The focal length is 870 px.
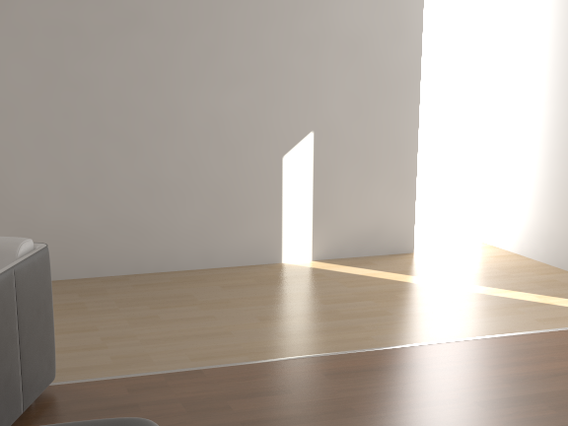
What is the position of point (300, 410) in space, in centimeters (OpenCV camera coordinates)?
(7, 82, 362)

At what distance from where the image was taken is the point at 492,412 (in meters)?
3.64

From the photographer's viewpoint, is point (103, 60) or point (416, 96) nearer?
point (103, 60)

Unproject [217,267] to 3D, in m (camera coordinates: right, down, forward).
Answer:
(-0.47, 0.39, 6.16)

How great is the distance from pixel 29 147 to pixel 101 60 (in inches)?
28.7

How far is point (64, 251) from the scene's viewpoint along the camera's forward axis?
5.76 m

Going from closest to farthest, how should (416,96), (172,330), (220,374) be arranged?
1. (220,374)
2. (172,330)
3. (416,96)

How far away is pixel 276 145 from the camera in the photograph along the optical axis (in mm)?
6166

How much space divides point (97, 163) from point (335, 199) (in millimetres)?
1749

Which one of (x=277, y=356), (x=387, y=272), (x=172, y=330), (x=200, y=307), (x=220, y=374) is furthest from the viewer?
(x=387, y=272)

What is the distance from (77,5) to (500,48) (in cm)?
316

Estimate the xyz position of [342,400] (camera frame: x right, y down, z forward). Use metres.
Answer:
(0.25, 0.81, 3.74)

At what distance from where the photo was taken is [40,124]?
5580 millimetres

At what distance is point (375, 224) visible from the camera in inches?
257

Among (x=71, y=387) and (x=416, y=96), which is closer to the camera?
(x=71, y=387)

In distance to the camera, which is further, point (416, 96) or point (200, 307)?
point (416, 96)

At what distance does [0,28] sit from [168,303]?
2011 millimetres

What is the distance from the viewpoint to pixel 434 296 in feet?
17.9

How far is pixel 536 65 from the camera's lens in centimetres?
637

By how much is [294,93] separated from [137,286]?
1738 millimetres

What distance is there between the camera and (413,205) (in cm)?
662

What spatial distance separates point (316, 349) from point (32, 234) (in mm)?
2282

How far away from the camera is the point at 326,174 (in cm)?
633
